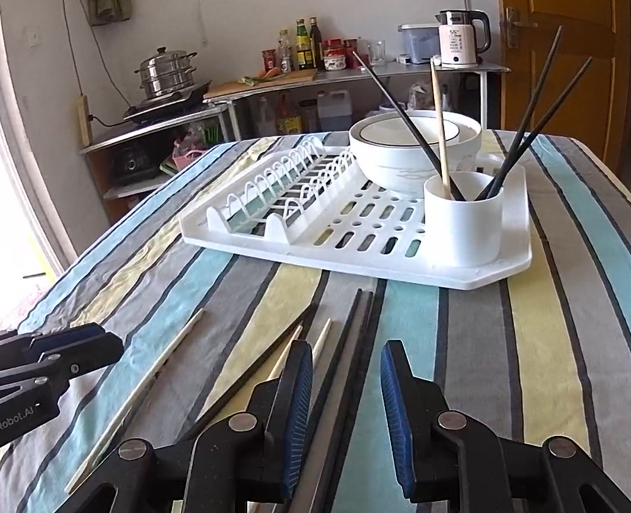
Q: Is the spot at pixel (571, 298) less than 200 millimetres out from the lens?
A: No.
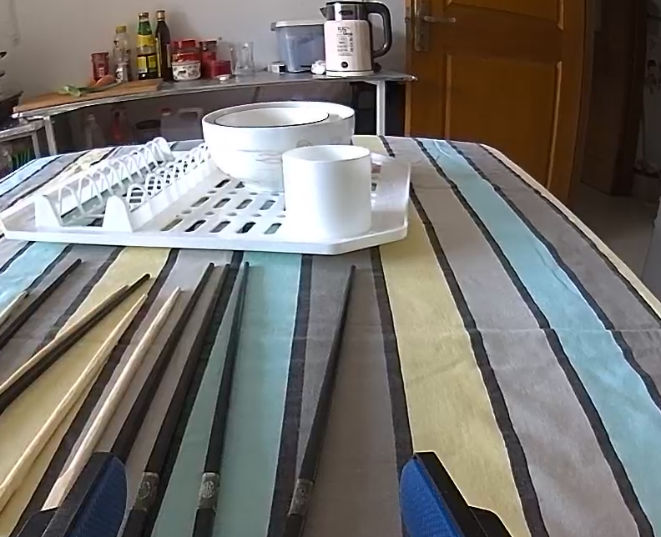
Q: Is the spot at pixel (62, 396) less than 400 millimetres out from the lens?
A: Yes.
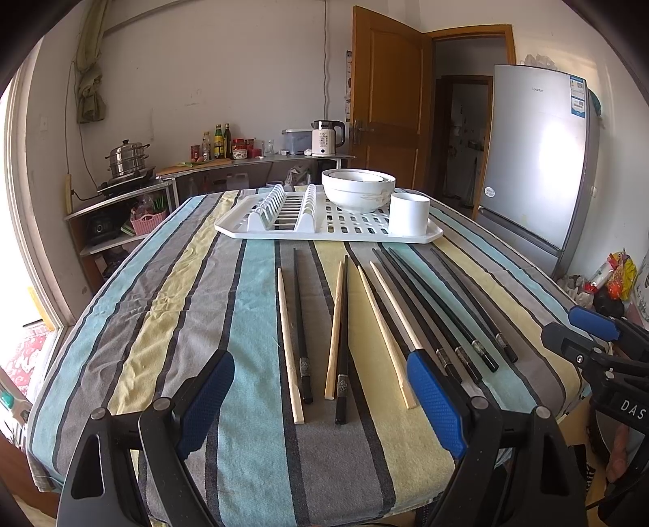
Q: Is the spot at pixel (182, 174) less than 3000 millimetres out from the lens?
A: Yes.
